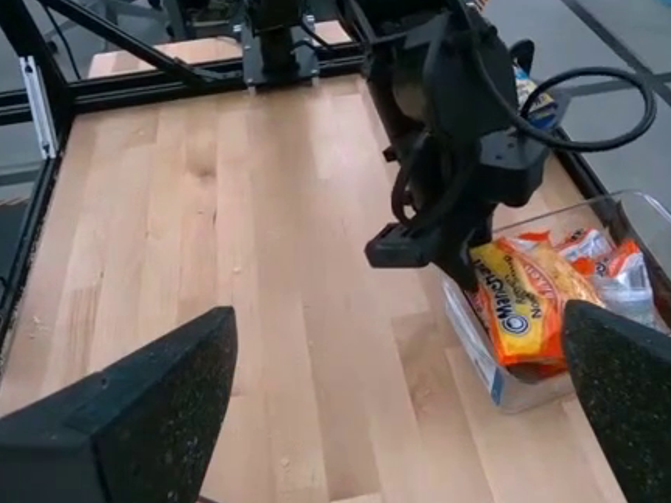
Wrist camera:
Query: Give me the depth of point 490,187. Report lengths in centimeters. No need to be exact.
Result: Around 37cm
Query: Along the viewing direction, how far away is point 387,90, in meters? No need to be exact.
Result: Around 0.37m
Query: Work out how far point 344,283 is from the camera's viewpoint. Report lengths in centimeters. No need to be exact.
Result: Around 59cm
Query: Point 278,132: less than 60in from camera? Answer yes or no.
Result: Yes
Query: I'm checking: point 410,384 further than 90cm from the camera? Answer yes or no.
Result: No
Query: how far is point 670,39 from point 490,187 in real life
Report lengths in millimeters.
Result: Around 2791mm
